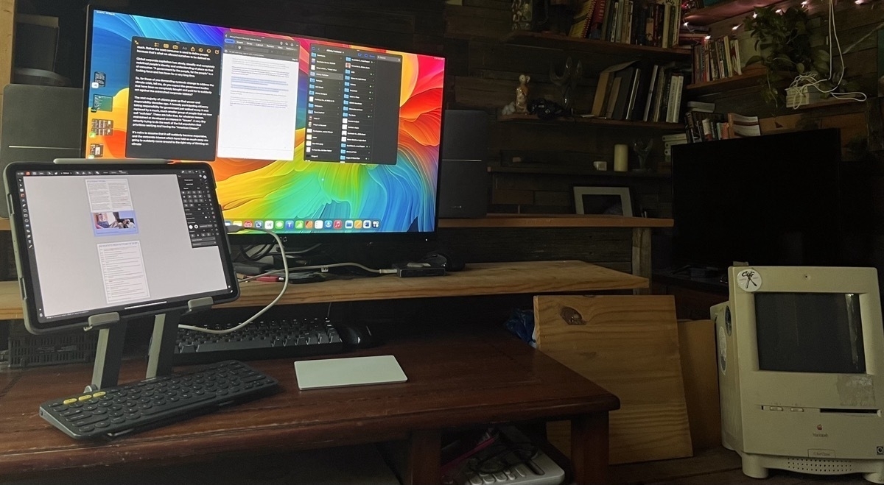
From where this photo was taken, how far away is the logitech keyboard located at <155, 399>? 796 mm
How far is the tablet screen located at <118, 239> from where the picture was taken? 857 mm
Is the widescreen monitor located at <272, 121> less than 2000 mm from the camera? yes
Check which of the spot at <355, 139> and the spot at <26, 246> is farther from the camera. the spot at <355, 139>
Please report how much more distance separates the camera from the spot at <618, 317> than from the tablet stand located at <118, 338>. 306 mm
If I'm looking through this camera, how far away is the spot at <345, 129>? 1142 mm
